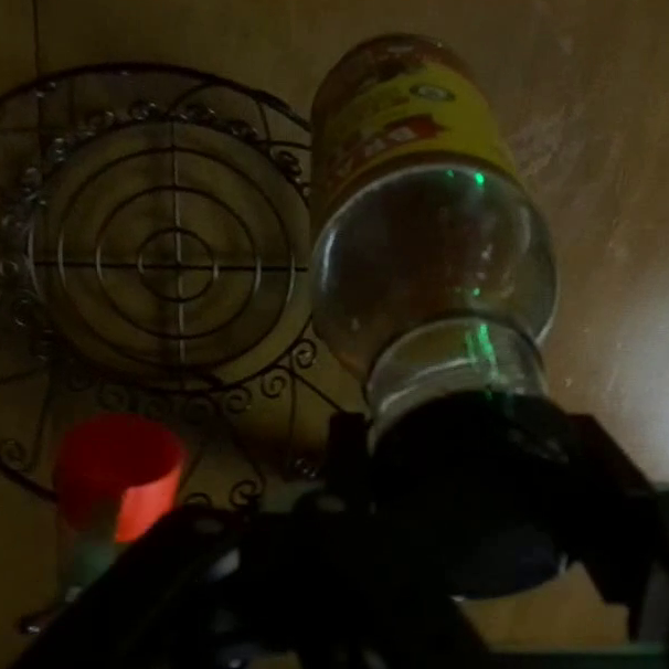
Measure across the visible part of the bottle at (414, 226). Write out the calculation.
Actual span ≈ 5.2 cm
Edge pixels: (311, 253), (529, 198)
Span in pixels = √((529 - 311)² + (253 - 198)²) = 225 px
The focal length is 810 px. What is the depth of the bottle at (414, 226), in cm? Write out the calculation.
Distance from the camera = focal length × actual span / span in pixels = 810 × 5.2 / 225 = 18.7 cm
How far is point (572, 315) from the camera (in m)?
0.613
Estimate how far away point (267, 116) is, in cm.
52.8
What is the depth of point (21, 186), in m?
0.540
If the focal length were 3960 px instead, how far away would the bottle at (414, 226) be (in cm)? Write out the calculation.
Distance from the camera = focal length × actual span / span in pixels = 3960 × 5.2 / 225 = 91.5 cm
